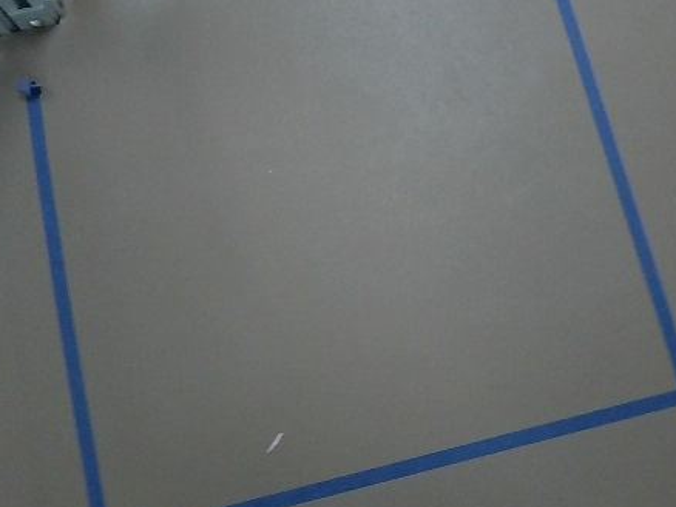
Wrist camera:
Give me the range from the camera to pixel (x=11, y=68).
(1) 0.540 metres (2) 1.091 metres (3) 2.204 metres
1
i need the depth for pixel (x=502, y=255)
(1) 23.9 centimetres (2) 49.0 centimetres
2
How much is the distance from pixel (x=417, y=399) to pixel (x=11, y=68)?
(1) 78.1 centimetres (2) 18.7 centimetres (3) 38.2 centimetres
3
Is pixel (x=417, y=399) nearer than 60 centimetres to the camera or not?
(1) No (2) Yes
2
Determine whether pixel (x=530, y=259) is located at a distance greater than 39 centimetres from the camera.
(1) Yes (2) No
1
